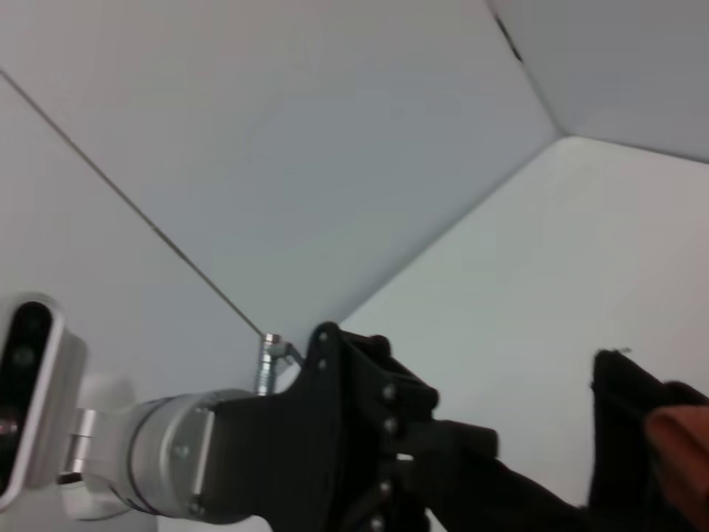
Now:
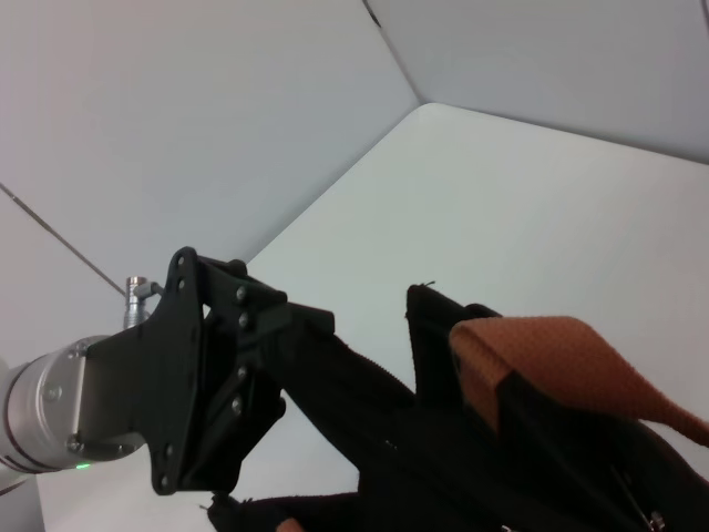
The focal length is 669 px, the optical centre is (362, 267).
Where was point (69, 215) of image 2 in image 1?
[203, 245]
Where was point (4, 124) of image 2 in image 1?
[149, 157]
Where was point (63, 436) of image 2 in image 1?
[185, 495]
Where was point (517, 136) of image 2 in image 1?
[674, 174]
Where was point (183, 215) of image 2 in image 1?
[310, 248]
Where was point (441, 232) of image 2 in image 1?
[583, 277]
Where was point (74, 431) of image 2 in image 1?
[197, 492]
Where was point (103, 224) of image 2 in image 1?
[234, 255]
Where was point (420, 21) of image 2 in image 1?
[566, 51]
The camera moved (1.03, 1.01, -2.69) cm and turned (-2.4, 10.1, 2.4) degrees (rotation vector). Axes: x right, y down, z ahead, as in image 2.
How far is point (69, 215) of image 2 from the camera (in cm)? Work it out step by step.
Same point in image 1: (203, 245)
Lens distortion: small
Corrected for the turn = (203, 245) rotated by (2.4, -10.1, -2.4) degrees = (70, 224)
Shift in y = 224 - 215 = 9 px, too small to triangulate
Depth: about 64.8 cm
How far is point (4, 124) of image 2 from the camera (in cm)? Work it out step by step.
Same point in image 1: (149, 157)
Lens distortion: small
Corrected for the turn = (149, 157) rotated by (2.4, -10.1, -2.4) degrees = (2, 131)
Shift in y = 131 - 124 = 7 px, too small to triangulate
Depth: about 59.3 cm
